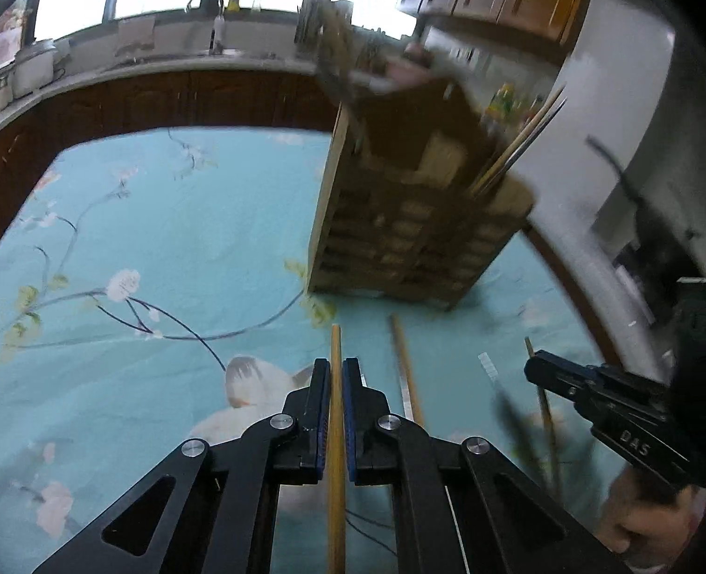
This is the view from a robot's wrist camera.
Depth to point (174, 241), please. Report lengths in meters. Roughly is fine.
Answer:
0.22 m
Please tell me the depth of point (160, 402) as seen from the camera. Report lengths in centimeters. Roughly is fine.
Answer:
13 cm
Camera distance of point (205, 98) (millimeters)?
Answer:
811 mm
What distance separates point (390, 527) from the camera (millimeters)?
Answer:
127 mm
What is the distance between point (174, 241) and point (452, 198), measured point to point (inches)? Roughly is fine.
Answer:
9 in
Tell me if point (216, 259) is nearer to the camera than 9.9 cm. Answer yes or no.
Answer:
no
